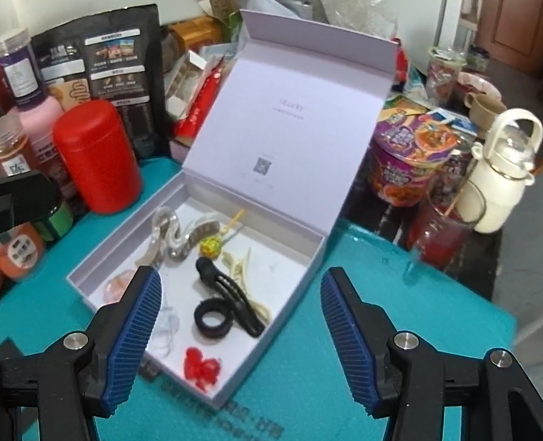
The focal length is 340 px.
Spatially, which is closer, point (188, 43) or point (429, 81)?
point (188, 43)

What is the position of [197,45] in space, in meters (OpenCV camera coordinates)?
(-0.142, -0.344, 0.602)

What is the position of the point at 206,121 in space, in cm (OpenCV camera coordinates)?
(-9.2, -13.9, 46.4)

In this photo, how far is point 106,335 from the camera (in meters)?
0.081

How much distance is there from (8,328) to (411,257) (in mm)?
537

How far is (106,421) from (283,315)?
235 millimetres

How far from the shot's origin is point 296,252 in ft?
1.472

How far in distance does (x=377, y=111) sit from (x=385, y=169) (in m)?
0.106

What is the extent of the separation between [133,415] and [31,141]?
0.387 m

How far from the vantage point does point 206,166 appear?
17.86 inches

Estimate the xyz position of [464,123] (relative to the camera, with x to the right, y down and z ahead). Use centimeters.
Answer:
(42.2, -19.5, 63.4)

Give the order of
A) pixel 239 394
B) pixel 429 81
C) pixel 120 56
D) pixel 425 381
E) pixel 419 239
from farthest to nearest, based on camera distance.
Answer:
pixel 429 81 > pixel 120 56 > pixel 419 239 > pixel 239 394 > pixel 425 381

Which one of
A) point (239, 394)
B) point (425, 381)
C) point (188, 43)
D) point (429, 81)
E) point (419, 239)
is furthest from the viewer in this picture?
point (429, 81)

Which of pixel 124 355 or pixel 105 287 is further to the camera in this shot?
pixel 105 287

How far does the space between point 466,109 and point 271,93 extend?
517 mm

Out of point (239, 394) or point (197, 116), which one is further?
point (197, 116)

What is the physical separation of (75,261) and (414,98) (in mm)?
718

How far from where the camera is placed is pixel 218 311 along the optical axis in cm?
38.0

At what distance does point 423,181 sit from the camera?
0.466m

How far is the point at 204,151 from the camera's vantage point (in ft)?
1.503

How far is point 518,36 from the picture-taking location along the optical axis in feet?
8.254

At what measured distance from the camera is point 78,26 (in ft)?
1.239

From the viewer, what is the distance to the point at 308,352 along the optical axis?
366 mm
